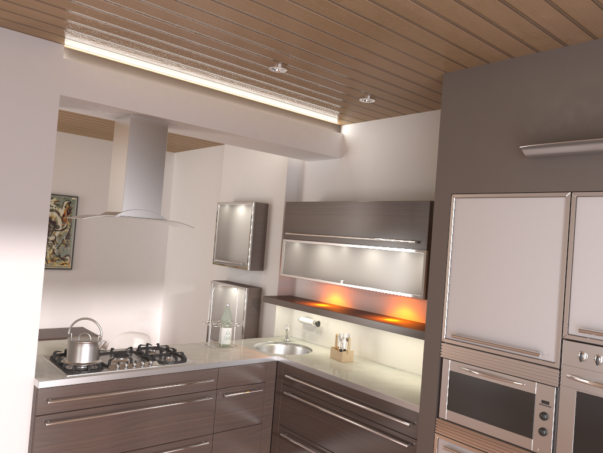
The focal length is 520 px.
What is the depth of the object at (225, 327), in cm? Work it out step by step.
Endpoints: (227, 303), (224, 345)
True size ≈ 31.2 cm
Apparent size = √((227 − 224)² + (345 − 303)²) = 42 px
Depth = focal length × true size / apparent size = 520 × 31.2 / 42 = 386.3 cm
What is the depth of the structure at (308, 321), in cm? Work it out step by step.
Endpoints: (298, 318), (320, 324)
True size ≈ 18.9 cm
Apparent size = √((320 − 298)² + (324 − 318)²) = 23 px
Depth = focal length × true size / apparent size = 520 × 18.9 / 23 = 427.3 cm
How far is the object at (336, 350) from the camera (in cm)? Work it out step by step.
Endpoints: (339, 334), (339, 361)
True size ≈ 19.6 cm
Apparent size = 361 − 334 = 27 px
Depth = focal length × true size / apparent size = 520 × 19.6 / 27 = 377.5 cm
